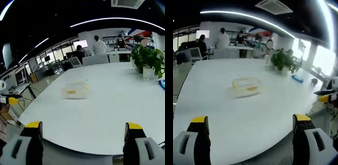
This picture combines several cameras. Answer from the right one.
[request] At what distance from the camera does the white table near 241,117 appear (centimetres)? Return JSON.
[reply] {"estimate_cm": 30.6}
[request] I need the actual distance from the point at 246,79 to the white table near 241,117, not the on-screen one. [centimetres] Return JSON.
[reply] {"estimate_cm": 34.2}
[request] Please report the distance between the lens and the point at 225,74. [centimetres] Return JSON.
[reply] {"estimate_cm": 61.7}
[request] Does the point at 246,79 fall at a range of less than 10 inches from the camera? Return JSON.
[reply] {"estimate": false}
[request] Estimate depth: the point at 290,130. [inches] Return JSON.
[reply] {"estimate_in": 10.7}
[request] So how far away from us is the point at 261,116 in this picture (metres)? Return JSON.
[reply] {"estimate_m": 0.332}
